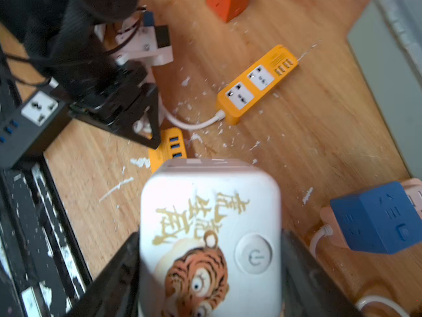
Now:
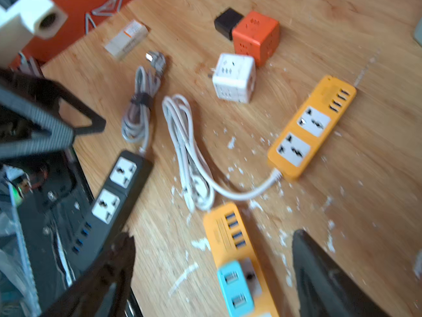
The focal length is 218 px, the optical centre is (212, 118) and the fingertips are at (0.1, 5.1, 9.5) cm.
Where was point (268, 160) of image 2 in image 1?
[216, 101]
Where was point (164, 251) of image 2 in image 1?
[100, 164]
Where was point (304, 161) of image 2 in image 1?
[246, 107]
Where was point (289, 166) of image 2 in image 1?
[233, 109]
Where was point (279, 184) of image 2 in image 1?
[221, 124]
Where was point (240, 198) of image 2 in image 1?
[185, 127]
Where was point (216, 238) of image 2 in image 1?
[157, 155]
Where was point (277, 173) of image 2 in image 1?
[221, 114]
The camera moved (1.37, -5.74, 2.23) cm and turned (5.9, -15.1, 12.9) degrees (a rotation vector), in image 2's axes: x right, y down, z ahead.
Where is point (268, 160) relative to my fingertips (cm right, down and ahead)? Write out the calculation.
Match in image 1: (216, 101)
Lens distortion: small, but non-square pixels can throw off triangulation
Estimated depth ≈ 30.7 cm
Right of the camera ≈ 8.0 cm
Down from the camera ≈ 5.5 cm
Offset = (right, down, depth) - fingertips = (8.0, 5.5, 30.7) - (0.1, 5.1, 9.5) = (7.9, 0.4, 21.2) cm
Between the fingers? no
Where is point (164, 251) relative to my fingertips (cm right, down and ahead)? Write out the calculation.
Match in image 1: (100, 164)
Lens distortion: small, but non-square pixels can throw off triangulation
Estimated depth ≈ 30.9 cm
Right of the camera ≈ -6.8 cm
Down from the camera ≈ 17.6 cm
Offset = (right, down, depth) - fingertips = (-6.8, 17.6, 30.9) - (0.1, 5.1, 9.5) = (-6.9, 12.5, 21.4) cm
Between the fingers? no
